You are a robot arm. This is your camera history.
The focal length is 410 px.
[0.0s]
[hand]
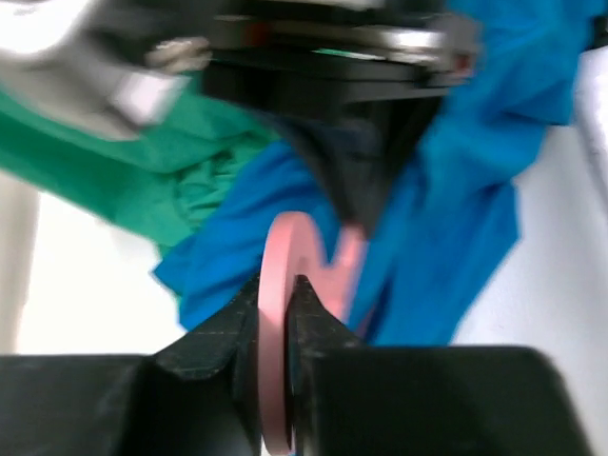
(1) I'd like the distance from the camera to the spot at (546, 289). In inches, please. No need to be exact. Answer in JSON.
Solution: {"estimate_in": 13}
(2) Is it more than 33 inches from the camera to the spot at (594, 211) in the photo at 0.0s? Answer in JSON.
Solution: {"estimate": false}
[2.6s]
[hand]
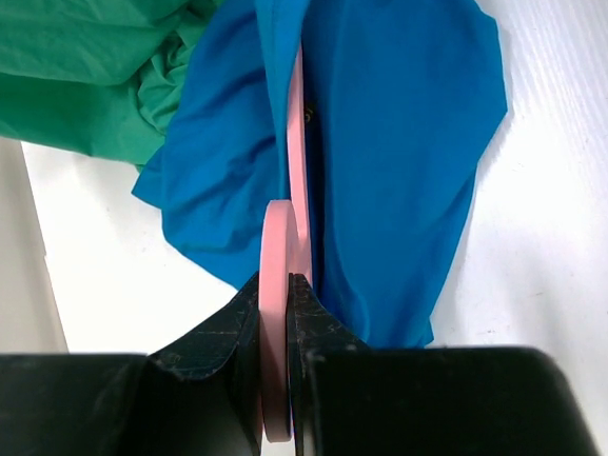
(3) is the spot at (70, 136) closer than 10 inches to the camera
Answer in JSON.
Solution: {"estimate": false}
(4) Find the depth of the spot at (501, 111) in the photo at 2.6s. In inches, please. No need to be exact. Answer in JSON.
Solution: {"estimate_in": 11}
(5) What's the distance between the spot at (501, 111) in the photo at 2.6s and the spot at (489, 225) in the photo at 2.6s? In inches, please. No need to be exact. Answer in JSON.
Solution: {"estimate_in": 3}
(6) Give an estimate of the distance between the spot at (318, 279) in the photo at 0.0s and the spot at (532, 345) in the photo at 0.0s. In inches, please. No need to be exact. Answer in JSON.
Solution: {"estimate_in": 10}
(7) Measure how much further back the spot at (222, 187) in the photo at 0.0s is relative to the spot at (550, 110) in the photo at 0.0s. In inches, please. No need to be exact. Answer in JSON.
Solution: {"estimate_in": 6}
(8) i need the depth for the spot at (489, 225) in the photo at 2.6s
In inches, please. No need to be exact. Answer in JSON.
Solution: {"estimate_in": 12}
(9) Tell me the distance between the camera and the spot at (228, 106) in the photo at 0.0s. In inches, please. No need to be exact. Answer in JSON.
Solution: {"estimate_in": 15}
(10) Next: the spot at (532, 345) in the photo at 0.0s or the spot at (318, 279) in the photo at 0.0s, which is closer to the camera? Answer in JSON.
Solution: {"estimate": "spot at (318, 279) in the photo at 0.0s"}
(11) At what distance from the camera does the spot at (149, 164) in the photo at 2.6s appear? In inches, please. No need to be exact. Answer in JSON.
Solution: {"estimate_in": 16}
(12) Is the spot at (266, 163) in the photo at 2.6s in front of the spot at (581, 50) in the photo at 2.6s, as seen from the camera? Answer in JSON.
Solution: {"estimate": false}
